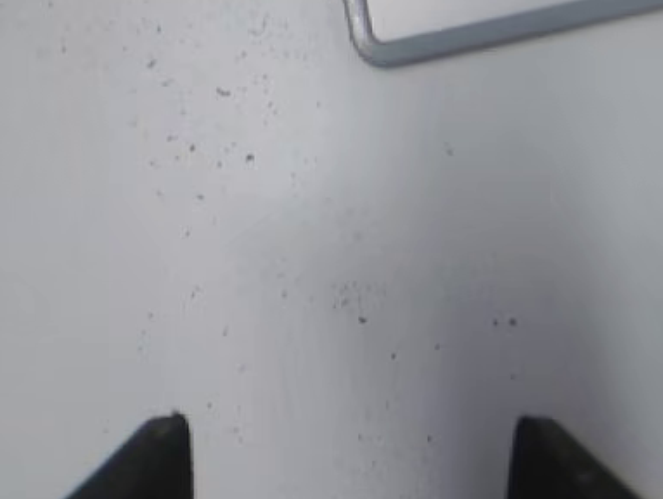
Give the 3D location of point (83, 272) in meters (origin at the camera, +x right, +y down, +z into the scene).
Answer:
(-0.092, 0.009, 0.316)

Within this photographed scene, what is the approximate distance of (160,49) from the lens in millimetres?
302

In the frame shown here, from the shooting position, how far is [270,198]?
308 millimetres

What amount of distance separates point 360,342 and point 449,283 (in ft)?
0.13

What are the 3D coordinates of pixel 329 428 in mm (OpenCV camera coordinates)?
(-1, 68, 319)

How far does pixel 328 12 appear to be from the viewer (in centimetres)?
29.7

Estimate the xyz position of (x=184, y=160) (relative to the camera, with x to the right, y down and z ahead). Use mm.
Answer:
(-53, -32, 308)

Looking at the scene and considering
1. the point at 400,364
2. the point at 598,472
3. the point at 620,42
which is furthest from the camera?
the point at 400,364

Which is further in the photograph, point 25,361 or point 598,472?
point 25,361

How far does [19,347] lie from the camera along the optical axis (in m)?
0.32

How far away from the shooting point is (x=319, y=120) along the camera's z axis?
303mm

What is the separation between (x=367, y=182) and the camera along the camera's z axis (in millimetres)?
305

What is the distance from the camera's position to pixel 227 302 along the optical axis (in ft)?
1.03

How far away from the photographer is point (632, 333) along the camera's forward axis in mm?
307

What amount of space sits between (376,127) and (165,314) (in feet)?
0.34

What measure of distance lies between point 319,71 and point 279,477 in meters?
0.15

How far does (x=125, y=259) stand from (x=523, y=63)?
0.16 meters

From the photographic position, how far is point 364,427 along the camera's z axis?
318 millimetres

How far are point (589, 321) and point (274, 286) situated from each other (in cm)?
11.5

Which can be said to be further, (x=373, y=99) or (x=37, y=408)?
(x=37, y=408)

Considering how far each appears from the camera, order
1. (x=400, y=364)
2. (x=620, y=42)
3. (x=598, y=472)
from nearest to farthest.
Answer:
(x=598, y=472)
(x=620, y=42)
(x=400, y=364)

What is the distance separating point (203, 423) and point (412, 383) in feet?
0.27

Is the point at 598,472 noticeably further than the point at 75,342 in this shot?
No
